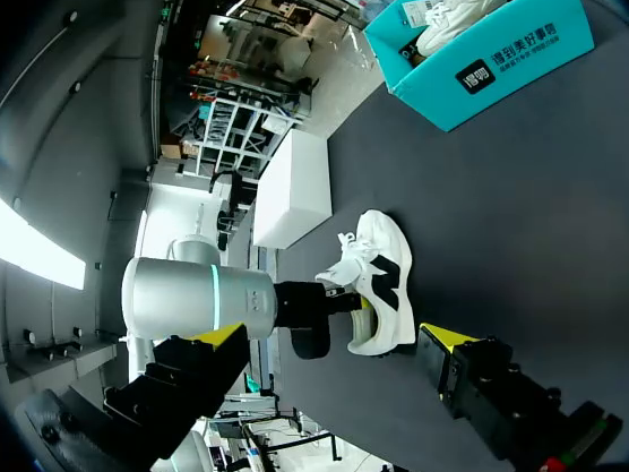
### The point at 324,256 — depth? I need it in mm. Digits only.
721

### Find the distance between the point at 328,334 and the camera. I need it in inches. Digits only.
12.7

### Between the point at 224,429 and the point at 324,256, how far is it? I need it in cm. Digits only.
222.5

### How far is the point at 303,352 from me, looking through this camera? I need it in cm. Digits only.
32.1

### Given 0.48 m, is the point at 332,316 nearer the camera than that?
no

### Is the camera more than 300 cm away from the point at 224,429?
no

